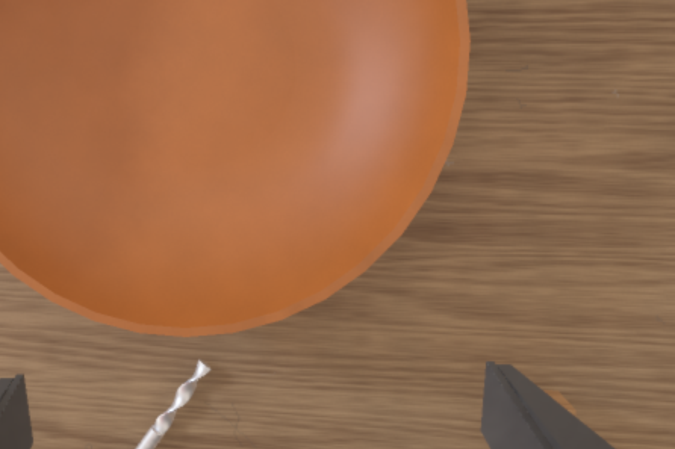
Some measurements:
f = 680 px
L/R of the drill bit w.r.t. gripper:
left
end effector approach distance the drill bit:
11 cm
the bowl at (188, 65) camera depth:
25 cm
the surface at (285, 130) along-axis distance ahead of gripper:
13 cm
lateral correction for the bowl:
left
